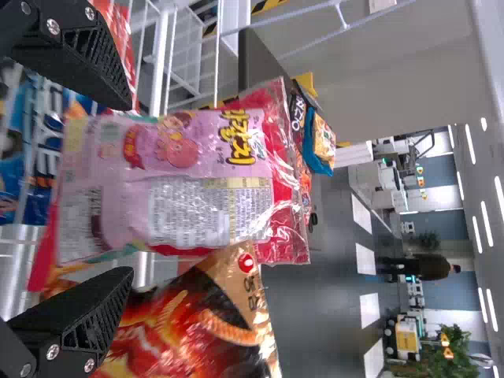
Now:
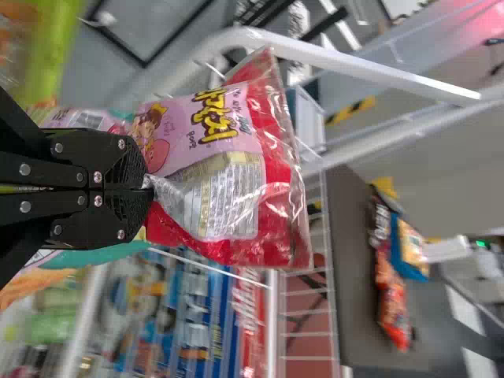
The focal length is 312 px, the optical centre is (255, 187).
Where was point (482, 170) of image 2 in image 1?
[395, 72]
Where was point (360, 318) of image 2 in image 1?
hidden
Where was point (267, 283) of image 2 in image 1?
hidden
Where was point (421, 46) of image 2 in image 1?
out of view
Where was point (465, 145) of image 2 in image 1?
[385, 44]
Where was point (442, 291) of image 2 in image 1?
[347, 198]
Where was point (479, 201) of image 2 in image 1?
[388, 106]
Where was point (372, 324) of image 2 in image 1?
hidden
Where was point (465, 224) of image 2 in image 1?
[373, 128]
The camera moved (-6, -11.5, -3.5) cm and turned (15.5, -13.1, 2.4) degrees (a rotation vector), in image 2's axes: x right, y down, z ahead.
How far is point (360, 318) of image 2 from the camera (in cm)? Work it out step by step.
Same point in image 1: hidden, so can't triangulate
Depth by eye ~ 99.1 cm
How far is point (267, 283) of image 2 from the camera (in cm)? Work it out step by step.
Same point in image 1: hidden, so can't triangulate
Depth by eye ~ 46.2 cm
